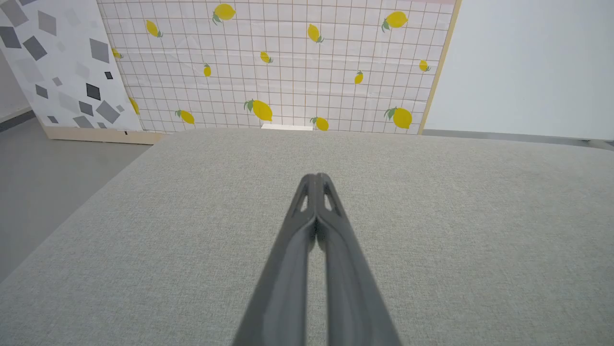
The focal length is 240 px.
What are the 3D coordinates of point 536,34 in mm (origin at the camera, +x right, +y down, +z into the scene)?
(921, -514, 881)

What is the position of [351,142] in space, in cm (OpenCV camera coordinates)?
(8.9, -4.0, 44.7)

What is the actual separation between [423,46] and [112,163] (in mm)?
1348

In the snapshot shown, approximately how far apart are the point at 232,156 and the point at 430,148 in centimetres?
35.7

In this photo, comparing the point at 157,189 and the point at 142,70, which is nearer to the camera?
the point at 157,189

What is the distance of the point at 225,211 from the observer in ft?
0.969

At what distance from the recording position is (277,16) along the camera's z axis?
792mm

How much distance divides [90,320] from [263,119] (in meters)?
0.880

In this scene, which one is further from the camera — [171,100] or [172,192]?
[171,100]

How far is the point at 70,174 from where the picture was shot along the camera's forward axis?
0.945 m

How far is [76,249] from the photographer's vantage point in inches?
10.12

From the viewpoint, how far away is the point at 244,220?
0.928 ft

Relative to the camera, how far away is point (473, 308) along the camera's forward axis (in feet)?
0.670

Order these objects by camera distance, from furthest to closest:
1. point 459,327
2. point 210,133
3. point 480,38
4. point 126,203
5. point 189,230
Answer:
1. point 480,38
2. point 210,133
3. point 126,203
4. point 189,230
5. point 459,327

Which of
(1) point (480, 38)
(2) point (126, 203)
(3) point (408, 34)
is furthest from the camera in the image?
(1) point (480, 38)

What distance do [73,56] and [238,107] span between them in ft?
2.238

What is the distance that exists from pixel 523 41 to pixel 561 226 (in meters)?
1.012

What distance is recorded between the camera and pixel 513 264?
9.28 inches

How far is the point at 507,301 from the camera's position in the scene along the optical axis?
209 mm

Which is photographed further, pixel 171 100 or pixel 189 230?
pixel 171 100

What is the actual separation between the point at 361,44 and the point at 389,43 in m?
0.099

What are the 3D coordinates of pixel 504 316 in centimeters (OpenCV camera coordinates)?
(17.9, 13.7, 19.9)

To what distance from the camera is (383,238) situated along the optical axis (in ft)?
0.860
